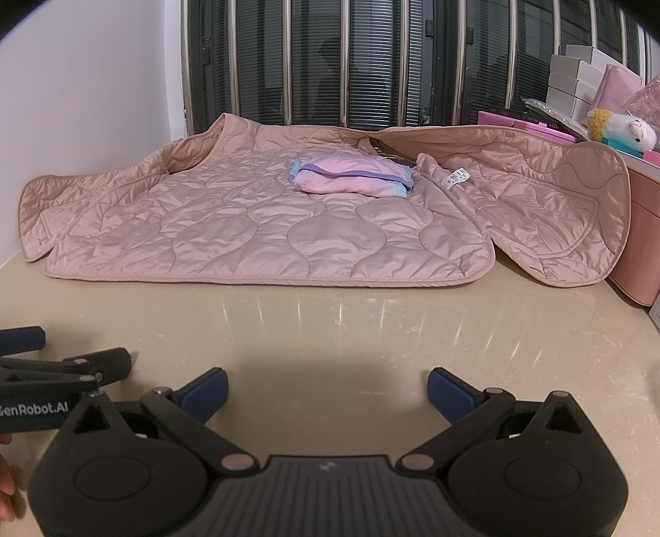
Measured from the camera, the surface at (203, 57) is 0.568 m away.
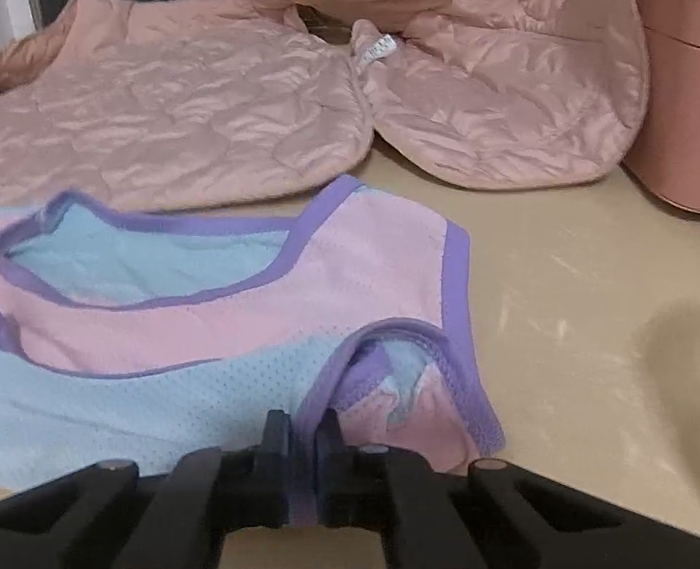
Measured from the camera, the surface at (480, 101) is 0.381 m away.
